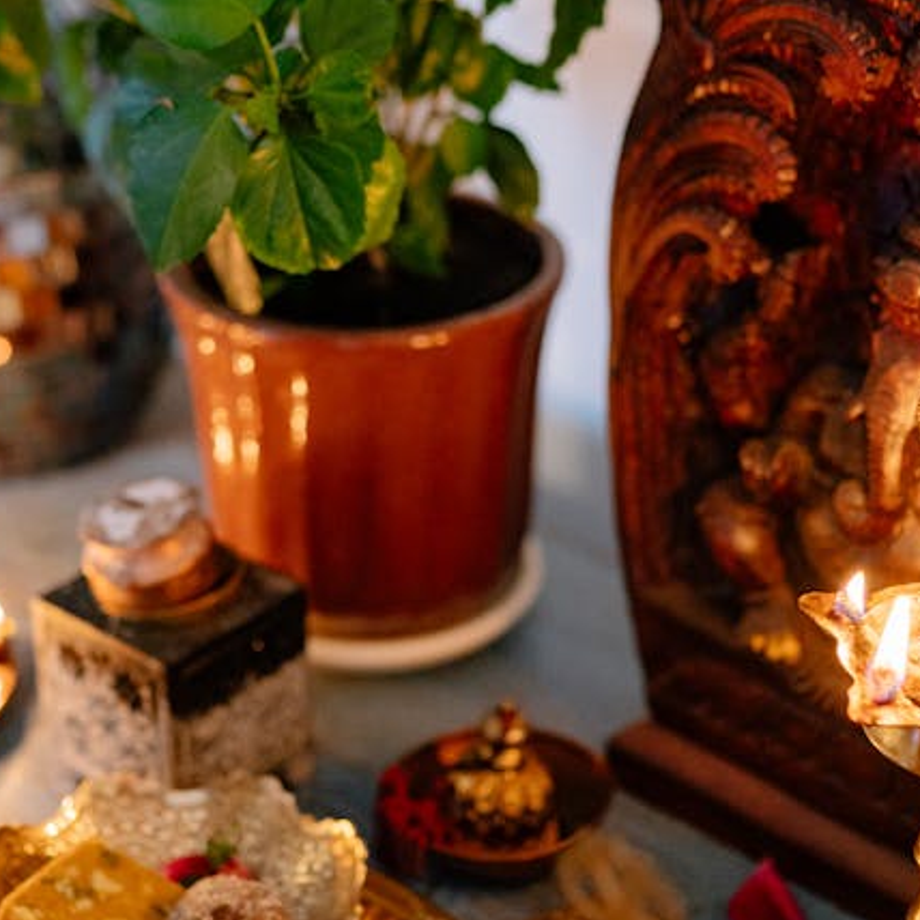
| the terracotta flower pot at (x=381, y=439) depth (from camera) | 1.04 meters |
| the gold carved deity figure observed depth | 0.94 meters |
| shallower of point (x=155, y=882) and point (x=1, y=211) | Point (x=155, y=882) |
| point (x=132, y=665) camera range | 0.97 meters |
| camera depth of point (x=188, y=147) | 0.90 meters |
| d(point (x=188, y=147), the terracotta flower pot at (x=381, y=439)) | 0.17 meters |
